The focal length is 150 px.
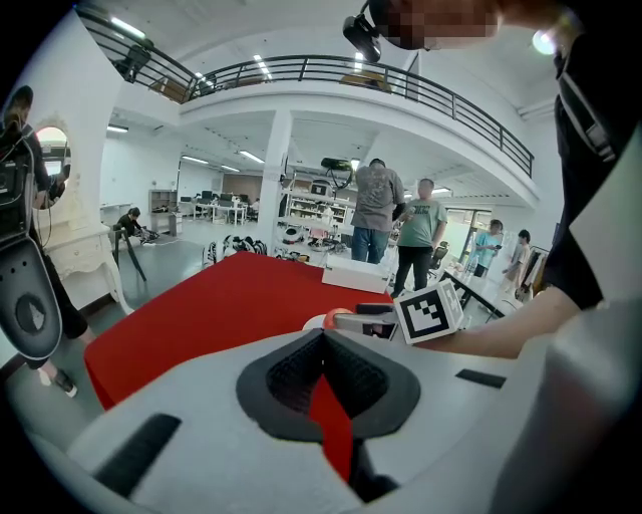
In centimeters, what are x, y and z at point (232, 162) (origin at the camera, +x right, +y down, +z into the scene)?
(-340.6, -358.9, 480.2)

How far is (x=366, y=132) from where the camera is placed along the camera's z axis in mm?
2343

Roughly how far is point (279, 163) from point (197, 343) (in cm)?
232.4

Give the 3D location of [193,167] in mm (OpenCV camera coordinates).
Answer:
(-4813, -3327, 4212)

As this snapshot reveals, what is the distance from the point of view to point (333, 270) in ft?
1.822

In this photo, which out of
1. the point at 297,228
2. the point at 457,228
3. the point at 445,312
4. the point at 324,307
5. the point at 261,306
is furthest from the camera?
the point at 457,228

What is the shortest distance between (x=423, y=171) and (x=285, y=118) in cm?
354.1

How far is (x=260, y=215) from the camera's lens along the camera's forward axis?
2188 mm

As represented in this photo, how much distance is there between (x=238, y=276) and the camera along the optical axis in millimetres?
493

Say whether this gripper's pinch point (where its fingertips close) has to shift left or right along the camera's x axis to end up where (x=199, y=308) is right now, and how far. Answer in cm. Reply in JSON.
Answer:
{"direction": "left", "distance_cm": 31.4}

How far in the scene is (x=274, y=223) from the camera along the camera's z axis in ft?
7.490

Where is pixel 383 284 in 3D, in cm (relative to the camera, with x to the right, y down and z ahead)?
(24.3, 11.4, 55.4)

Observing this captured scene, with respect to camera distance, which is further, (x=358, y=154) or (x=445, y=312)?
(x=358, y=154)

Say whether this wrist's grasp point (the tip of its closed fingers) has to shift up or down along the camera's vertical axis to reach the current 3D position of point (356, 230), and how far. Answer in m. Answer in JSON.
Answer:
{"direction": "up", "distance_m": 0.297}

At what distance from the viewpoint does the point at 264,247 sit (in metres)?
2.233

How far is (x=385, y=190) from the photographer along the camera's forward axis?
1.288 meters

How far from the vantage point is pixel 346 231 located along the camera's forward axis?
2227mm

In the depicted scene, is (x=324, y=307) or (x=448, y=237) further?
(x=448, y=237)

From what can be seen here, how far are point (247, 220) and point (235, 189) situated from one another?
4.612ft

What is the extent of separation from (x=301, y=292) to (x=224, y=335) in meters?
0.269

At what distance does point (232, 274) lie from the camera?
495 millimetres

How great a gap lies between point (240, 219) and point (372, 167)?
5993mm

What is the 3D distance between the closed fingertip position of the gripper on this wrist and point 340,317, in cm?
16.0

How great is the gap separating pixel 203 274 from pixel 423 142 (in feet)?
9.621

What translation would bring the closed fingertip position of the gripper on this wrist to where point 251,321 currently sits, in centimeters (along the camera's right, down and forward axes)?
(-17.4, 10.6, 21.6)

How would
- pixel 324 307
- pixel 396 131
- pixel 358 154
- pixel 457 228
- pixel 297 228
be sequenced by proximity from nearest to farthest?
pixel 324 307, pixel 396 131, pixel 297 228, pixel 358 154, pixel 457 228

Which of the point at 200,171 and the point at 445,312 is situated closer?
the point at 445,312
